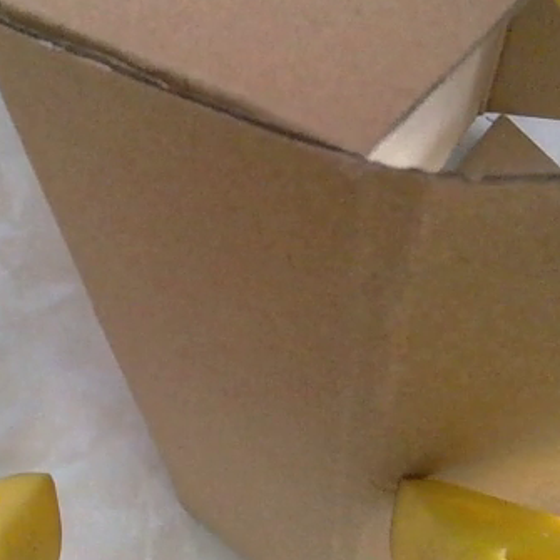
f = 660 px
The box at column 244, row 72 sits 62 millimeters from the gripper's fingertips.
